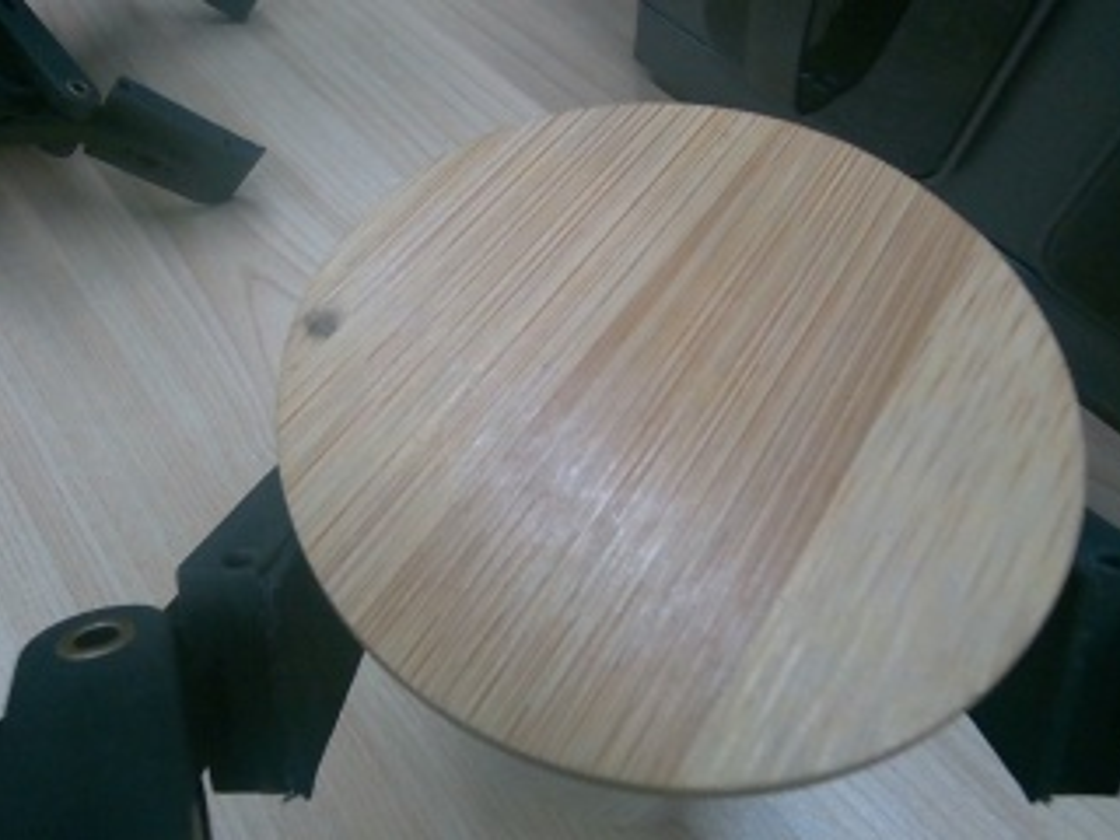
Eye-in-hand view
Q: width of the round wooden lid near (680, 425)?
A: Maybe 5.4 cm.
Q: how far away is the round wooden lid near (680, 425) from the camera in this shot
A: The depth is 5.2 cm.
